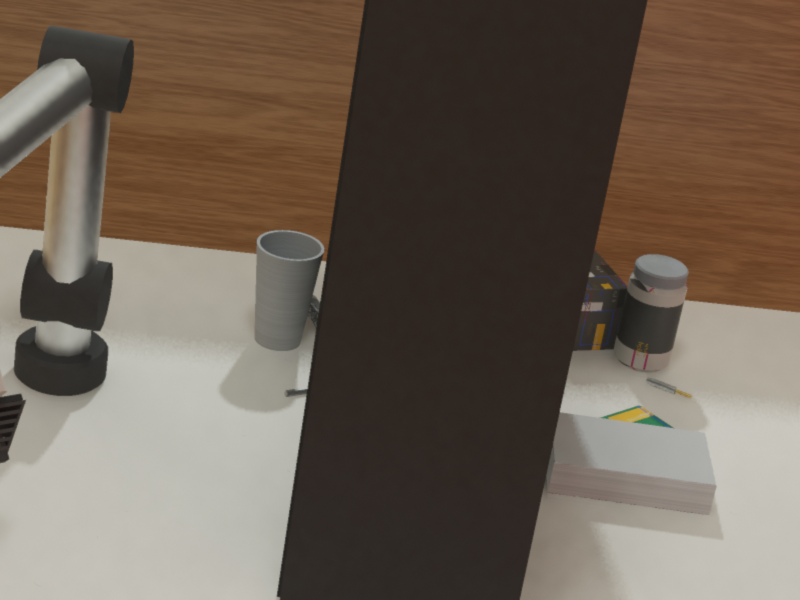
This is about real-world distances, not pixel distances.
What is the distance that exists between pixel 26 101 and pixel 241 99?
0.727 m

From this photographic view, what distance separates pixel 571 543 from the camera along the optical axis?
1857 millimetres

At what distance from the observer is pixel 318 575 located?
1694 mm

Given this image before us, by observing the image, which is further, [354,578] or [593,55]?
[354,578]

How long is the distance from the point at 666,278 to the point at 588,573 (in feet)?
1.355

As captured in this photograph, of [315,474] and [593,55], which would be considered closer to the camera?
[593,55]

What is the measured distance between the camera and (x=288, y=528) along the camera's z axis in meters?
1.687

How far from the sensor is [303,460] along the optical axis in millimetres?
1647

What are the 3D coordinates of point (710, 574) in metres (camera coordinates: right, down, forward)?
(0.277, 0.245, 1.846)

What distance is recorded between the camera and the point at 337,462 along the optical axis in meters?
1.645

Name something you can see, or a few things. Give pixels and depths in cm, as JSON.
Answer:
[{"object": "cup", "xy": [284, 287], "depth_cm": 205.3}, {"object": "plug", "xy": [666, 387], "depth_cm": 213.6}]

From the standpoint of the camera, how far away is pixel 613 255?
2.600m

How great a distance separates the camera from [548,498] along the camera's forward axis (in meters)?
1.919

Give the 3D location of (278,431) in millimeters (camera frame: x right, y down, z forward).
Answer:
(-115, 124, 1954)

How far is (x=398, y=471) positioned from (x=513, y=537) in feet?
0.356

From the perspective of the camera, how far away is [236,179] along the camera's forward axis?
252.2cm

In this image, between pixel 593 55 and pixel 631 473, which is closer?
pixel 593 55

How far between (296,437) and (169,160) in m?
0.657
